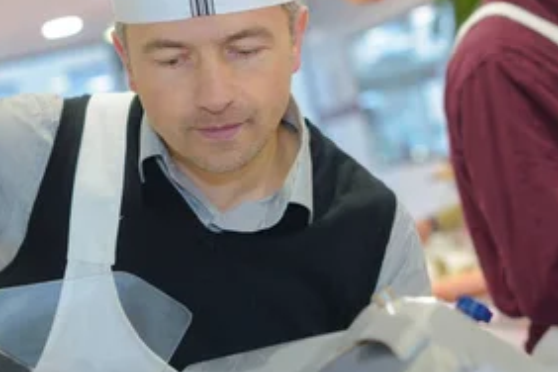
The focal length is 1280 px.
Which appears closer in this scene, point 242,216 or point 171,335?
point 171,335

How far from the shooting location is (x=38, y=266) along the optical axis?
1385 mm

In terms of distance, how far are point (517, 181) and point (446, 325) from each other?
109 centimetres

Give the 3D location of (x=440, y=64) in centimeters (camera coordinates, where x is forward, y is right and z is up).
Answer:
(895, 113, 85)

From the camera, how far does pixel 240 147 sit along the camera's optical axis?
1.21 m

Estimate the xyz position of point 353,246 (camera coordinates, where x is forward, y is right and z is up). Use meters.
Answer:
(1.40, 0.08, -0.07)

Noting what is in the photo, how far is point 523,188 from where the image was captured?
180cm

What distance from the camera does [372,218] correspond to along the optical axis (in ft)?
4.64

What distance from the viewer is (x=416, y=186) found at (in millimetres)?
8948

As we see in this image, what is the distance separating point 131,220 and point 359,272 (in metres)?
0.25

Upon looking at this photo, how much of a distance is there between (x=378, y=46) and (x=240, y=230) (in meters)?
8.11

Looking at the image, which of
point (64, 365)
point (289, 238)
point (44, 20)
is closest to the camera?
point (64, 365)

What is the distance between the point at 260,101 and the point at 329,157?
0.28m

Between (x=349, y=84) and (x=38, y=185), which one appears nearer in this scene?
(x=38, y=185)

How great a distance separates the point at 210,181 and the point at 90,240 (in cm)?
15

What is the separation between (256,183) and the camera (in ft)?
4.55

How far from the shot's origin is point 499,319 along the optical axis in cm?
299

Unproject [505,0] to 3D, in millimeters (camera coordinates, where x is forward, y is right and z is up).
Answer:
(2003, 356, 291)

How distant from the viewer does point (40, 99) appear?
146 cm

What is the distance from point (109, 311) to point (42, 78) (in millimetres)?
8119

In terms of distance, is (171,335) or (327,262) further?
(327,262)

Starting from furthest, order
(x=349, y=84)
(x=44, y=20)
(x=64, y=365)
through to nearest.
(x=349, y=84), (x=44, y=20), (x=64, y=365)

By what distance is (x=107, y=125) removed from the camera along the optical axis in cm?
143
